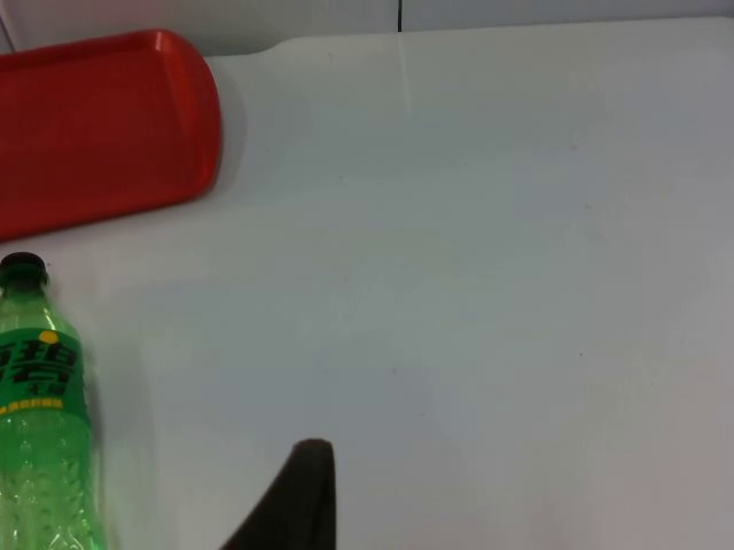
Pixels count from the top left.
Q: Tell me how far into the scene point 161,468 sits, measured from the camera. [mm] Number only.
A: 425
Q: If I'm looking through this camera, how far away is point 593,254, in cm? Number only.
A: 53.2
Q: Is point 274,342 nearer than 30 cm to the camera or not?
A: no
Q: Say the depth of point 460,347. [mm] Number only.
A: 479
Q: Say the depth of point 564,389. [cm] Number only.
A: 45.6
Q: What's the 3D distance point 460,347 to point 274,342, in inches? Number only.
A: 5.0
